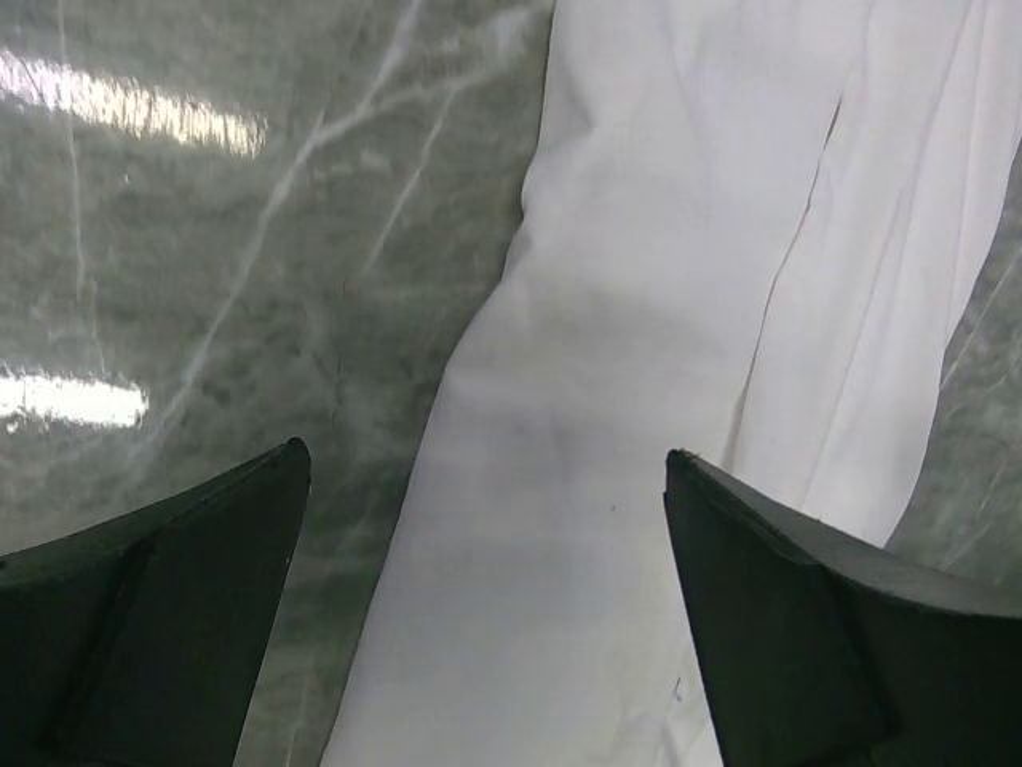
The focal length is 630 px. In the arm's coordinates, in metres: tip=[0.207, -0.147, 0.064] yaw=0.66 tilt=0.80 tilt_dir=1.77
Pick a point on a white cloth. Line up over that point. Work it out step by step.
White cloth: pixel (746, 256)
Going straight down, the gripper lands at: (419, 413)
Gap right in the picture ≈ 0.123 m
Gap up in the picture ≈ 0.051 m
Picture right, in the arm's axes = (cos(yaw), sin(yaw)) = (cos(0.66), sin(0.66)) = (0.790, 0.613)
Picture up, in the arm's axes = (-sin(yaw), cos(yaw)) = (-0.613, 0.790)
Move = gap right × picture right + gap up × picture up = 0.123 × (0.790, 0.613) + 0.051 × (-0.613, 0.790) = (0.066, 0.116) m
New position = tip + move = (0.207, -0.147) + (0.066, 0.116) = (0.273, -0.031) m
Length of the move = √(0.066² + 0.116²) = 0.133 m
Lined up before the move (within 0.02 m)? 0.133 ≥ 0.02, so no
